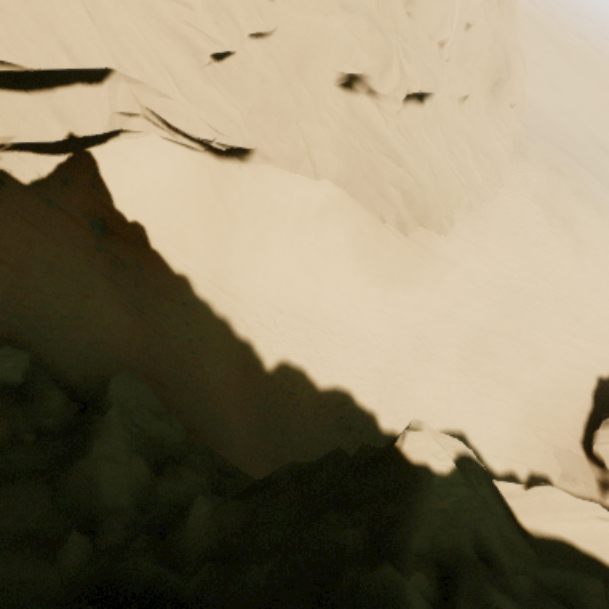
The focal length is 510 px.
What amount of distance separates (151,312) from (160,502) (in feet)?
29.5

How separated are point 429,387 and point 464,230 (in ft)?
36.3

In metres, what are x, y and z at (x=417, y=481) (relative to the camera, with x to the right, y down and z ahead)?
(2.03, 3.26, 9.22)

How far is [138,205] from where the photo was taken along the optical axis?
1994 centimetres

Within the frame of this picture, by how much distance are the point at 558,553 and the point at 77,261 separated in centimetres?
1618

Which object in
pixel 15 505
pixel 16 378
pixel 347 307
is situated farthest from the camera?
pixel 347 307

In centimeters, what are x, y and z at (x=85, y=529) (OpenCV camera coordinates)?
(-481, 495, 1049)

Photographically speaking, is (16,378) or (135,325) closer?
(16,378)

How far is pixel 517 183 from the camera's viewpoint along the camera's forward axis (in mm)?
39755

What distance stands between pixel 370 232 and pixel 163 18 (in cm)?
1332

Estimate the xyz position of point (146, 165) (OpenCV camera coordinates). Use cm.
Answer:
(-626, -535, 2010)

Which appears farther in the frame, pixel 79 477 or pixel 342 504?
pixel 79 477

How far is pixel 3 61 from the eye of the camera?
14.4 m

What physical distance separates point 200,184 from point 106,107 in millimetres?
4646

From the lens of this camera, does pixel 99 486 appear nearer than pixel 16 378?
Yes

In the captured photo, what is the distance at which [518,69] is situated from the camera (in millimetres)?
36089

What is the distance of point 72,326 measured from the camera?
1596cm

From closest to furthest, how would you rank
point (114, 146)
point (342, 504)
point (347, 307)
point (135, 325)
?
point (342, 504), point (135, 325), point (114, 146), point (347, 307)

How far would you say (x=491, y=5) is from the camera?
3294 centimetres

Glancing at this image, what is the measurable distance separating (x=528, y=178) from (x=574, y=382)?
1710 centimetres

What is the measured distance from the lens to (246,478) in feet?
44.0

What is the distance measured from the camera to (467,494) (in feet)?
30.9

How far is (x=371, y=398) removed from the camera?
24.4m
